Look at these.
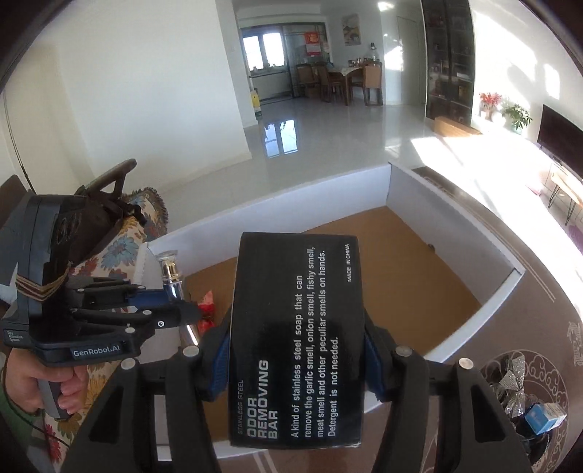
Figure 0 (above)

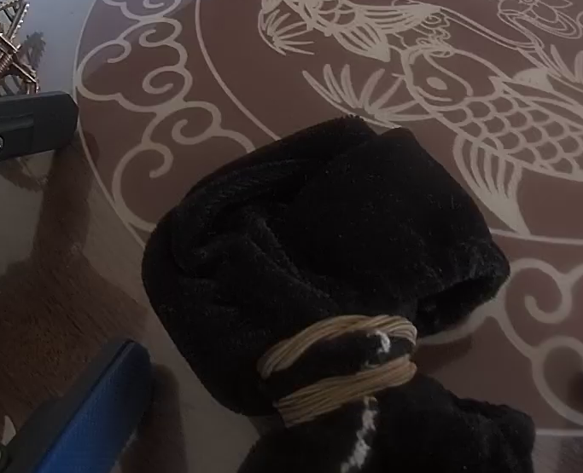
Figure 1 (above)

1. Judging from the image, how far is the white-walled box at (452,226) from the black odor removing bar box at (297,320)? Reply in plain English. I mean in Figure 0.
Roughly 12 inches.
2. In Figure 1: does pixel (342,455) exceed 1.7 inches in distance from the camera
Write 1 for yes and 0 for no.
1
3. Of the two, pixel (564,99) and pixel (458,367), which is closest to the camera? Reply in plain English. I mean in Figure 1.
Looks like pixel (458,367).
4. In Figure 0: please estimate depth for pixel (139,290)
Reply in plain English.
6 inches from the camera.
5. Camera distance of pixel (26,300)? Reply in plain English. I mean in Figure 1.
Roughly 5 inches from the viewpoint.
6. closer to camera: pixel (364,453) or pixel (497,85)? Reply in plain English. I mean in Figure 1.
Pixel (364,453) sits closer.
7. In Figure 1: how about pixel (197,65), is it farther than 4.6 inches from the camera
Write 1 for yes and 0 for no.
1
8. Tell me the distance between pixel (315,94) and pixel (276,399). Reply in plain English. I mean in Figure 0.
Approximately 209 inches.
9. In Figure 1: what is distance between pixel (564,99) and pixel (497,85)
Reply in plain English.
About 1 inch apart.
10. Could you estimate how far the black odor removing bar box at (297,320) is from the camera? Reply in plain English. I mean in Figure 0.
The camera is 4 inches from the black odor removing bar box at (297,320).
